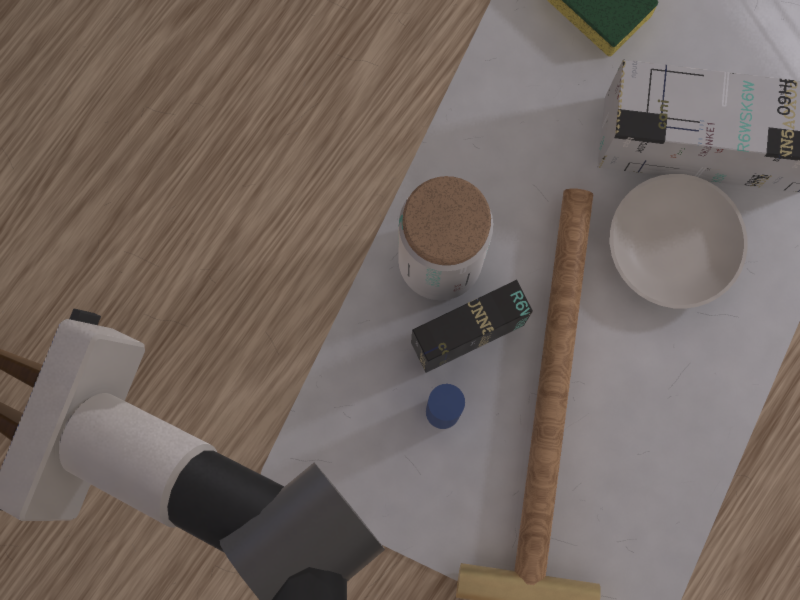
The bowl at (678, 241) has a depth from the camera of 1095 millimeters.
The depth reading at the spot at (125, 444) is 688 millimeters.
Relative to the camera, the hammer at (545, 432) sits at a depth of 1045 millimeters.
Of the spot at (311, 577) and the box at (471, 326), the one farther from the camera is the box at (471, 326).
